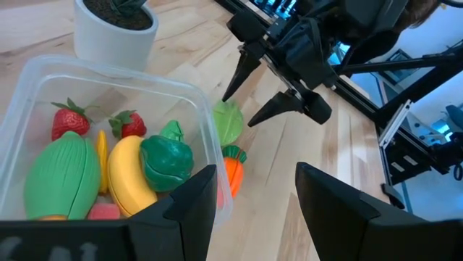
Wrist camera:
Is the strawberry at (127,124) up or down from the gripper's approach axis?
down
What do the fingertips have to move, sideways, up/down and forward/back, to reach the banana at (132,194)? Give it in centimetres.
10.0 cm to the left, 6.7 cm down, 7.9 cm forward
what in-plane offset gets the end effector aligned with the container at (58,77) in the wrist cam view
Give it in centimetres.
17.1 cm to the left, 3.1 cm up
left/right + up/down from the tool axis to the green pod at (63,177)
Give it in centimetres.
13.9 cm to the left, 3.6 cm down
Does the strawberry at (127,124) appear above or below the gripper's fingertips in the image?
above
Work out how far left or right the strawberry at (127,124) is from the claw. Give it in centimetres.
12.5 cm to the left
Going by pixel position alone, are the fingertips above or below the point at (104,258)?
above
